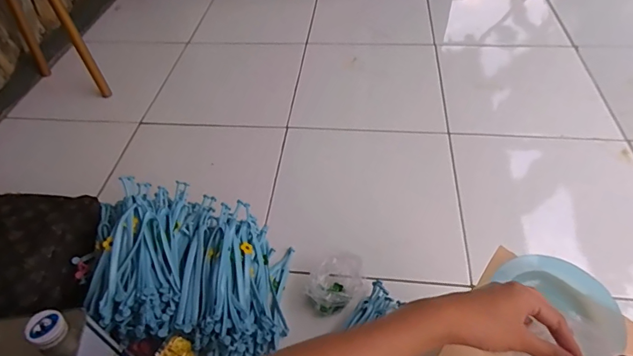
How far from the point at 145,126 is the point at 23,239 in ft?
1.49

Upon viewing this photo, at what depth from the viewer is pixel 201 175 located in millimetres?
939

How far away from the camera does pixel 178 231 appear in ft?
2.37

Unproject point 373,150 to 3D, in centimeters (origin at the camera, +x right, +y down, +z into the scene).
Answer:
(13.4, -6.8, 101.0)

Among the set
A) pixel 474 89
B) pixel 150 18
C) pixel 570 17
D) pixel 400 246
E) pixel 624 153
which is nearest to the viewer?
pixel 400 246

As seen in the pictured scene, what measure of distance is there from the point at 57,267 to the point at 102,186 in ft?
0.93

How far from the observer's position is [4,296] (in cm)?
65.4

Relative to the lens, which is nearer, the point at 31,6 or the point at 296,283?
the point at 296,283

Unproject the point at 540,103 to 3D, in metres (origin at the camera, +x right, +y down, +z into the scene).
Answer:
(0.565, -0.189, 1.071)

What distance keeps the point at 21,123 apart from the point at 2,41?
22.3 centimetres

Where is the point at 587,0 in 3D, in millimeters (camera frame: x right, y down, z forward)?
(1143, -753, 1773)

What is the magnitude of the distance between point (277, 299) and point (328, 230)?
183 millimetres

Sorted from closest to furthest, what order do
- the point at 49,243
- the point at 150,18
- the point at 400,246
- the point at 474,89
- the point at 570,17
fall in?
the point at 49,243, the point at 400,246, the point at 474,89, the point at 150,18, the point at 570,17

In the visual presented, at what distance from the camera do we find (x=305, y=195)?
3.049 feet

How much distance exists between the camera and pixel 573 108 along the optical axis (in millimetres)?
1044

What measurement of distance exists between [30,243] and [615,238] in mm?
1010

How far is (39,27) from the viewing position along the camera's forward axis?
118.4 cm

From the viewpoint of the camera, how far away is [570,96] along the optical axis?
3.519 feet

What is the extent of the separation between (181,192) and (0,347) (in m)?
0.32

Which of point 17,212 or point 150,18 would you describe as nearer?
point 17,212

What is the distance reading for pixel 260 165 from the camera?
984mm

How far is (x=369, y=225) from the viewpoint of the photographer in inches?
34.64

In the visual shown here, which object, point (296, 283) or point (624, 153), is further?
point (624, 153)
